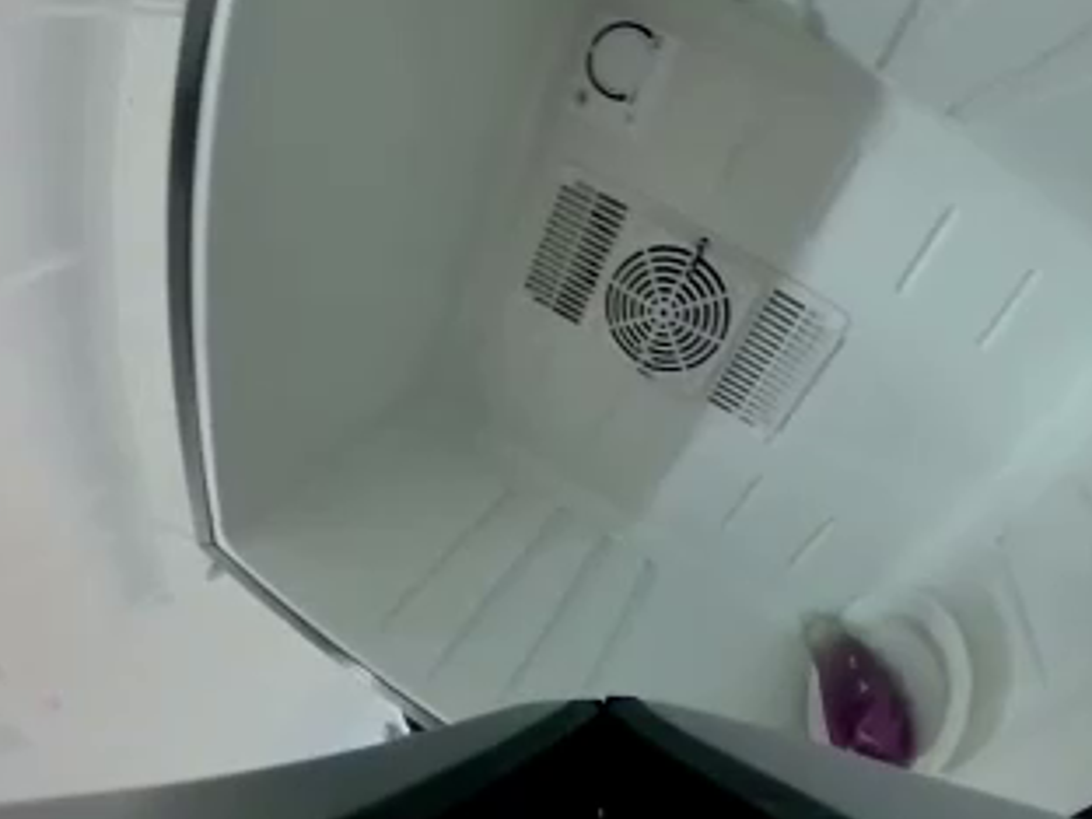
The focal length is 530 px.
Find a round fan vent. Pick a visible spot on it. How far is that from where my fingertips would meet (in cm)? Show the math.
Where the fingertips would meet: at (580, 706), depth ≈ 10.7 cm
Round fan vent: at (680, 302), depth ≈ 33.2 cm
Ahead = object depth − fingertip depth = 33.2 − 10.7 = 22.5 cm
Right of the fingertips ≈ 5.0 cm
Down from the fingertips ≈ -15.3 cm
Distance = √(ahead² + right² + down²) = √(22.5² + 5.0² + (-15.3)²) = 27.7 cm
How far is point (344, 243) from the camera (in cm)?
23.4
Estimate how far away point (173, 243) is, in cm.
17.5
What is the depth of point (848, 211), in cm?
27.3
